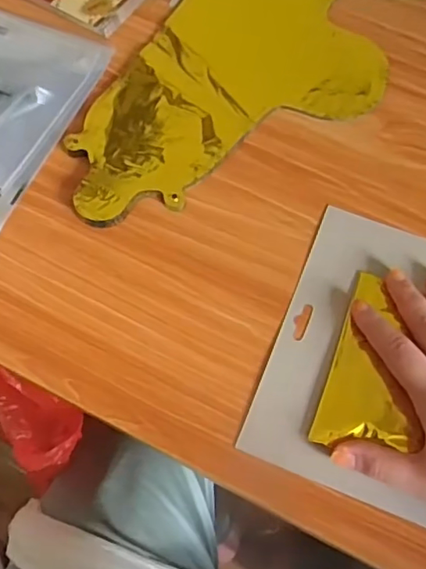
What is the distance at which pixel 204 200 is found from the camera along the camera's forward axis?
1.367ft

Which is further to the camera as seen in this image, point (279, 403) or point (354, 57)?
point (354, 57)

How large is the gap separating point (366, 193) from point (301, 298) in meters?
0.10

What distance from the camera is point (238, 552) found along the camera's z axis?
960 millimetres

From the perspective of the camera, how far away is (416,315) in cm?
36.2

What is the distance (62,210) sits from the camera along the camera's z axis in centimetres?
41.5

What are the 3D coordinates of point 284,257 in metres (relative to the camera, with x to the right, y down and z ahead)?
(0.052, -0.019, 0.400)

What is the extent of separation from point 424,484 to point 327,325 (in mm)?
116

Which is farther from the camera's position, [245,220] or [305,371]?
[245,220]

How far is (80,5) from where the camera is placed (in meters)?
0.48

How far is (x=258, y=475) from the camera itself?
336mm

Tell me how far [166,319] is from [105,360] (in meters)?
0.05

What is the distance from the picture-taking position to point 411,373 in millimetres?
334

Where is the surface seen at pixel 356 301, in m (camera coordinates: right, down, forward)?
(0.098, 0.012, 0.376)

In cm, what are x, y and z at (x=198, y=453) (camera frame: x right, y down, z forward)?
(-0.9, 10.6, 34.0)

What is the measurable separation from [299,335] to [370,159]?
158mm

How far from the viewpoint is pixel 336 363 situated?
366mm

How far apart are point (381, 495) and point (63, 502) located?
34.1 cm

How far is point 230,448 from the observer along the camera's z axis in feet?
1.12

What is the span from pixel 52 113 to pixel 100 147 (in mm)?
55

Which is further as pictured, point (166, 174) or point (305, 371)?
point (166, 174)

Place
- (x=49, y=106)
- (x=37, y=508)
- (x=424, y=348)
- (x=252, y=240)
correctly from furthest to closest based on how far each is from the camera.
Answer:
1. (x=37, y=508)
2. (x=49, y=106)
3. (x=252, y=240)
4. (x=424, y=348)

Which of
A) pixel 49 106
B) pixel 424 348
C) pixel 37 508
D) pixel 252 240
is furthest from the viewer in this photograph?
pixel 37 508
